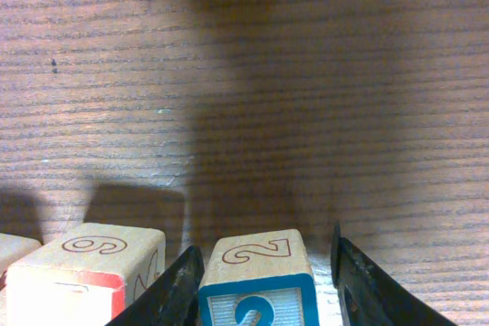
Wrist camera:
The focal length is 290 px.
Does the cube @ (0,248) lie closer than 0.2 meters to the tips of the claw?
(A) Yes (B) No
-> (A)
Do you know how far the fingertips are from the block @ (256,289)?
(A) 0.024 meters (B) 0.044 meters
-> (A)
